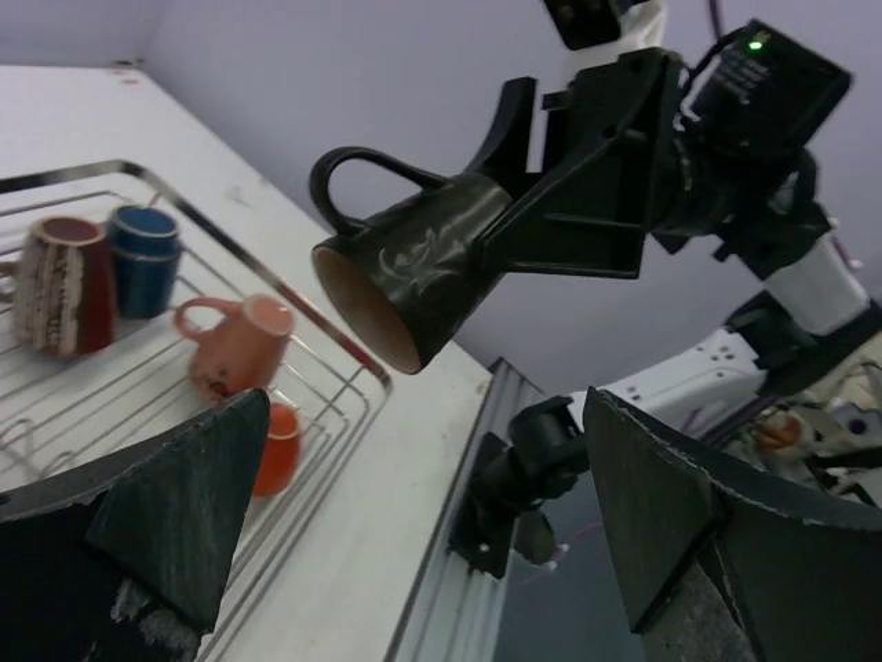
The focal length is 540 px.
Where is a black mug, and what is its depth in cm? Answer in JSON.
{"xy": [400, 275], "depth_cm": 20.8}
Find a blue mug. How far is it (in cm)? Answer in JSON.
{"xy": [142, 233], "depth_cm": 41.4}
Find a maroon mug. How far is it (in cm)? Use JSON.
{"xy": [62, 299], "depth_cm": 36.6}
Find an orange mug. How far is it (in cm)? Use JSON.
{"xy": [240, 352], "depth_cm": 42.8}
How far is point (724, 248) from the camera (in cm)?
35.6
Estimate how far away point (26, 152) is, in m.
0.542
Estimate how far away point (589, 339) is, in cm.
83.9
